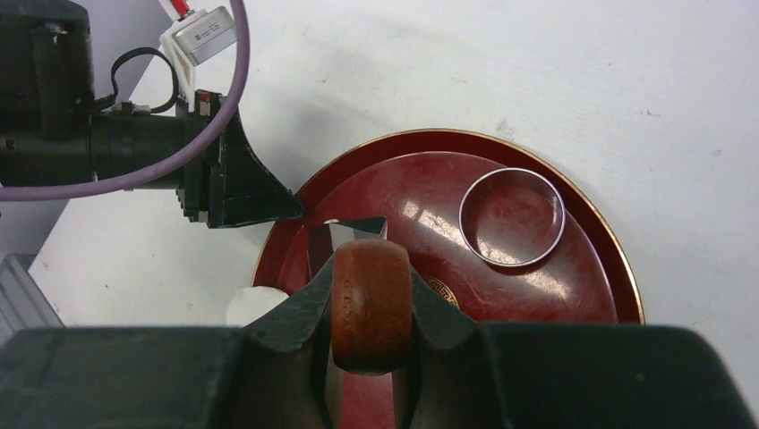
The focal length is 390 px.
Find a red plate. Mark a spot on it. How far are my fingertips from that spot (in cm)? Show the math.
Where the fingertips would meet: at (368, 261), depth ≈ 14.9 cm
Red plate: at (402, 179), depth ≈ 34.0 cm
Ahead = object depth - fingertip depth = 34.0 - 14.9 = 19.1 cm
Right of the fingertips ≈ 2.5 cm
Down from the fingertips ≈ -4.9 cm
Total distance = √(ahead² + right² + down²) = √(19.1² + 2.5² + (-4.9)²) = 19.9 cm
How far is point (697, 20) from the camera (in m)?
0.28
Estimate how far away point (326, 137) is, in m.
0.39
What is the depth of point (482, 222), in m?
0.30
